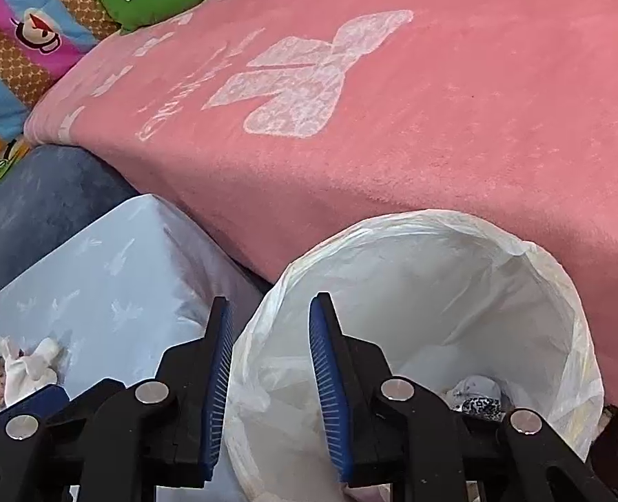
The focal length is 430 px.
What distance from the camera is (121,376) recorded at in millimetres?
347

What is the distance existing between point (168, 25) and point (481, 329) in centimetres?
99.8

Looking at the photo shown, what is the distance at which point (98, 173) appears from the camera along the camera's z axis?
0.804 m

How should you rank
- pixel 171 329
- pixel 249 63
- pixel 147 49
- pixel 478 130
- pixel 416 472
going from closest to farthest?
pixel 416 472, pixel 478 130, pixel 171 329, pixel 249 63, pixel 147 49

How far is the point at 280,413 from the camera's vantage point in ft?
1.001

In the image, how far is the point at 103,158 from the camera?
72.9cm

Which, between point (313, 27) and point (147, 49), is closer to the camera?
point (313, 27)

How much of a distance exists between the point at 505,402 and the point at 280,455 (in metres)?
0.230

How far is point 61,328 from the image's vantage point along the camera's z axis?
42.2cm

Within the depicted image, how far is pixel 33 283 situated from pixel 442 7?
67.1 cm

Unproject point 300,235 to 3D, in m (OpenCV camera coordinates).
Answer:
(-0.009, -0.016, 0.449)

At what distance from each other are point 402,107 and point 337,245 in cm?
15.0

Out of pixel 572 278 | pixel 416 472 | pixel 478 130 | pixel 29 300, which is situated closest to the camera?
pixel 416 472

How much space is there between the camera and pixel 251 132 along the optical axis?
0.438 m

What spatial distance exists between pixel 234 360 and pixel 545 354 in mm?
232

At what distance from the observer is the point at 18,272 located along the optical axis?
0.700m

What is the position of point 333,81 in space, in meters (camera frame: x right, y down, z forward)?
(0.029, -0.188, 0.449)

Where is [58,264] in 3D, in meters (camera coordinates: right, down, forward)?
(-0.341, 0.025, 0.513)

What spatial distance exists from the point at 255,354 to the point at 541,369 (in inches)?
8.82

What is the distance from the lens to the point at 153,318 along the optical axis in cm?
38.1

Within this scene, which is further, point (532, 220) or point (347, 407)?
point (532, 220)

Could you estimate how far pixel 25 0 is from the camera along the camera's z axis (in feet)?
2.704
